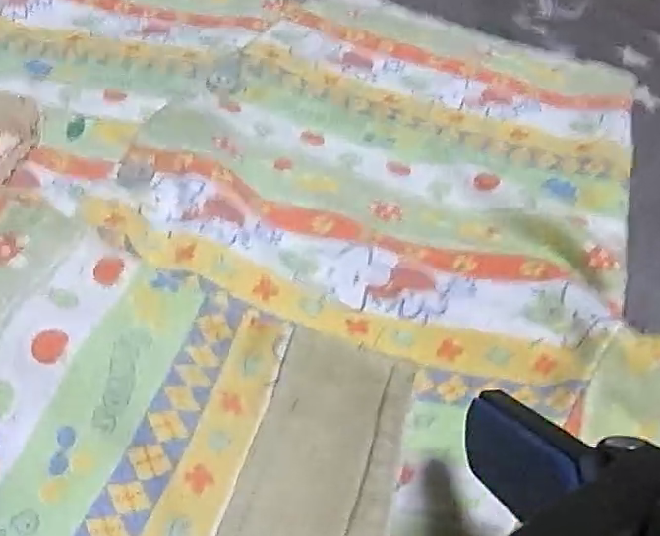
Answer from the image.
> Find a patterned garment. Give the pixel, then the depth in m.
column 230, row 189, 0.24 meters
